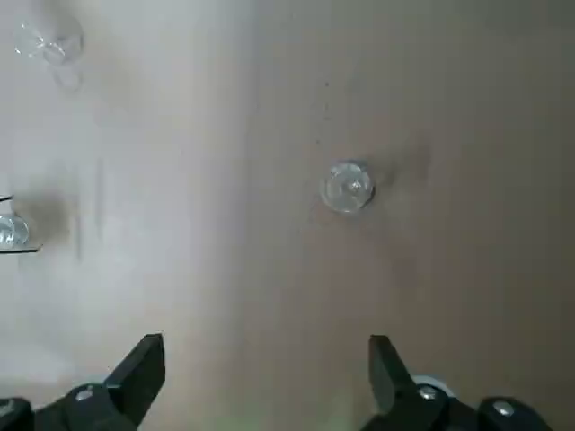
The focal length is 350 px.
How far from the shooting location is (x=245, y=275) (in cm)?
63.4

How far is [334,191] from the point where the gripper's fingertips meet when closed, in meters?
0.470

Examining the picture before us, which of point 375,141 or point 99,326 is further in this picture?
point 99,326

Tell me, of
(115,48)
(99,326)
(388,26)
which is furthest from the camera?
(99,326)

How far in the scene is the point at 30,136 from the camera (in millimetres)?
641

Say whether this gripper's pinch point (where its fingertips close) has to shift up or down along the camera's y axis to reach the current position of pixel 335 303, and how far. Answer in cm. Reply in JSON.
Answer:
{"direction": "down", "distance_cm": 10.2}

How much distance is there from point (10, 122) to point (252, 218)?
1.598ft

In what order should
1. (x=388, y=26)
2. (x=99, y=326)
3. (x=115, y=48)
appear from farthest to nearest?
(x=99, y=326)
(x=115, y=48)
(x=388, y=26)

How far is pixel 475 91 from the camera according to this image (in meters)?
0.575

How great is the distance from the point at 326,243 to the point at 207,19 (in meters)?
0.442

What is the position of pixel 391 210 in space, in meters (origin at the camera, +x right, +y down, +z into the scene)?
(0.178, -0.011, 0.603)

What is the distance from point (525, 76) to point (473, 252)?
0.993 feet

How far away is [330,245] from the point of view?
617 millimetres

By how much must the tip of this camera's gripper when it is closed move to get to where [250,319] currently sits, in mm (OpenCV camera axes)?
(-62, 134, 485)

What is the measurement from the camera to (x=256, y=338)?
64.3cm

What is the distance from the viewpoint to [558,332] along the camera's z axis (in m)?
0.599

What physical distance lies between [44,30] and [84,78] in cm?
10.8

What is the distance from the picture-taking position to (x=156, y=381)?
0.137m

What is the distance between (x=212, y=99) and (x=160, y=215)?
9.06 inches

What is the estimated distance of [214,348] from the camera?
0.651m

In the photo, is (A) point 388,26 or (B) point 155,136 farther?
(B) point 155,136

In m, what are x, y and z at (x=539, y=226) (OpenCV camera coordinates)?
(0.426, 0.017, 0.586)

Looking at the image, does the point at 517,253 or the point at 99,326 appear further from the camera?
the point at 99,326

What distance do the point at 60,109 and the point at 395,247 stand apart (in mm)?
655

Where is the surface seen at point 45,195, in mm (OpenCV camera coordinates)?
(-458, -41, 649)

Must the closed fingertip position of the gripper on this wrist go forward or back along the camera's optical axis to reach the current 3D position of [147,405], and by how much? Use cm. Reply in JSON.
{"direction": "back", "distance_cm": 3.2}

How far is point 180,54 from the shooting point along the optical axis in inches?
23.88
